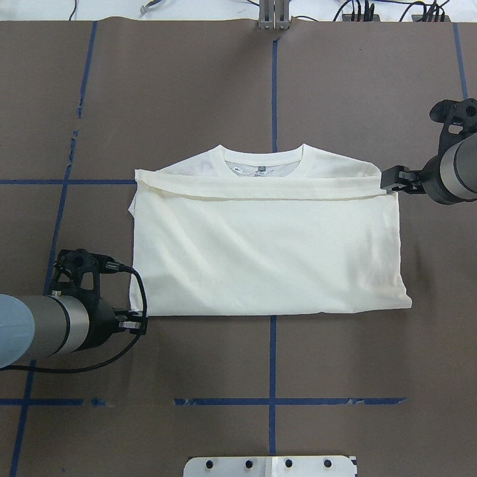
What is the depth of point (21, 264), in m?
0.831
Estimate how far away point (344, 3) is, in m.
1.163
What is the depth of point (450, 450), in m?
0.735
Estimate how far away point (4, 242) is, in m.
0.850
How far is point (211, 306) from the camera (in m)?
0.791
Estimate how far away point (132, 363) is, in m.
0.777
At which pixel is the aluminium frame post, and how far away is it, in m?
(273, 14), 0.990 m
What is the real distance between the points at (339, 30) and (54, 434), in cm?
96.1
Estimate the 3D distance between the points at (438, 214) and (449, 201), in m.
0.257
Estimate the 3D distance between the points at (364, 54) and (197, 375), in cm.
74.8
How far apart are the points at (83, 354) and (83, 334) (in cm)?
22.3
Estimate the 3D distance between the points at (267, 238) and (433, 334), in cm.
33.6
